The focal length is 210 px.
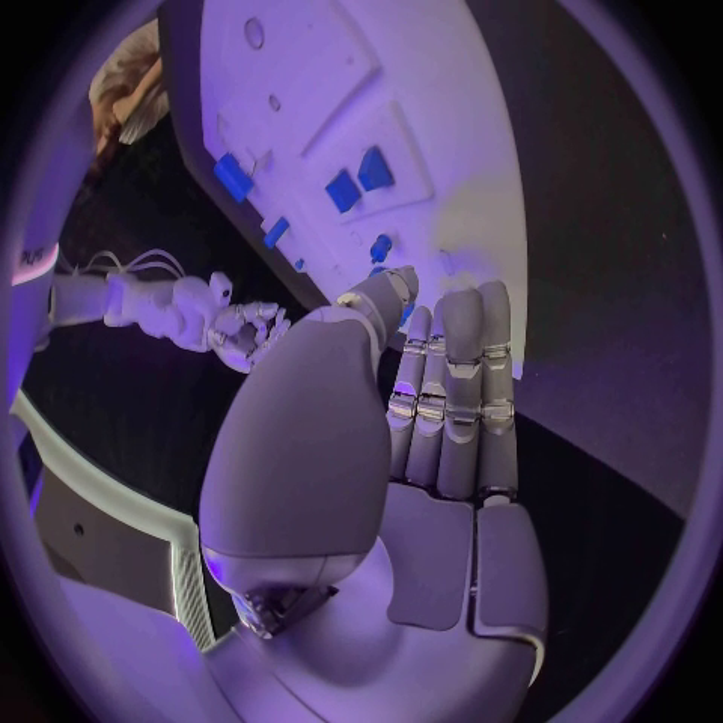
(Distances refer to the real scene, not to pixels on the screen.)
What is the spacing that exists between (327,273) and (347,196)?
0.194 meters

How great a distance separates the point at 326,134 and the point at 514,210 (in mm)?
134

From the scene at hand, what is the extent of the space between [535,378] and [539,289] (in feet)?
0.342

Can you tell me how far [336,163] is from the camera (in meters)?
0.126

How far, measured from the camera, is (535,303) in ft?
0.385

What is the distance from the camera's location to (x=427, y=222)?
5.11 inches

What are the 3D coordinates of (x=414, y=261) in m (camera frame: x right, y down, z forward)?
(0.044, -0.071, 0.169)

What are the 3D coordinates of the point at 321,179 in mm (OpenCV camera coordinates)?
(-37, -126, 148)

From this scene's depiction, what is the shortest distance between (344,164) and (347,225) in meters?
0.066

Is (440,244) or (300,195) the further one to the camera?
(300,195)

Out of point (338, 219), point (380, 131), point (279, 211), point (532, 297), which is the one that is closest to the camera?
point (380, 131)

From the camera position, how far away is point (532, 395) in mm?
194

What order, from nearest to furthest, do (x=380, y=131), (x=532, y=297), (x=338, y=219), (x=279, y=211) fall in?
1. (x=380, y=131)
2. (x=532, y=297)
3. (x=338, y=219)
4. (x=279, y=211)

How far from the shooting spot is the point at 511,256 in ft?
0.344

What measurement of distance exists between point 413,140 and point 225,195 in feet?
1.643

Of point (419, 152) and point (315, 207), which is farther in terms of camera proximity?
point (315, 207)

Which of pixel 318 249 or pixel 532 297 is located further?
pixel 318 249

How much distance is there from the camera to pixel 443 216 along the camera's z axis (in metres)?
0.117

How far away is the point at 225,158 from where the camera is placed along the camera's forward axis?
18.8 cm

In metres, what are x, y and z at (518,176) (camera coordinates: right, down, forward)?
(0.077, -0.074, 0.069)

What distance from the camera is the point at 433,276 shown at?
0.553 feet

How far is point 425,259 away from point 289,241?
240 millimetres

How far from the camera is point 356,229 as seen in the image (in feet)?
0.615
